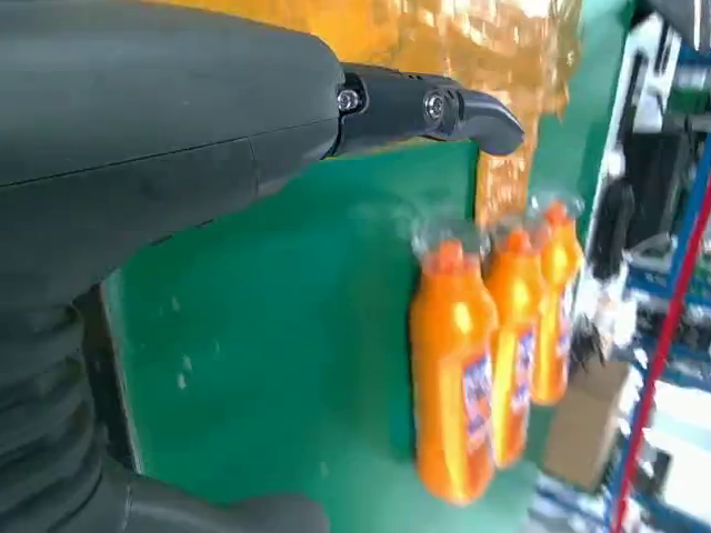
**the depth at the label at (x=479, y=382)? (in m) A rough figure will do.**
0.42 meters, roughly.

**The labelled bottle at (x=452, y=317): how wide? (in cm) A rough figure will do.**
Probably around 7 centimeters.

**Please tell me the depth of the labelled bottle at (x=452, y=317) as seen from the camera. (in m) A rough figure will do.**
It's about 0.38 meters away.

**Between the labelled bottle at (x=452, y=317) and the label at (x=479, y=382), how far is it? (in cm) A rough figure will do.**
Close to 8 centimeters.

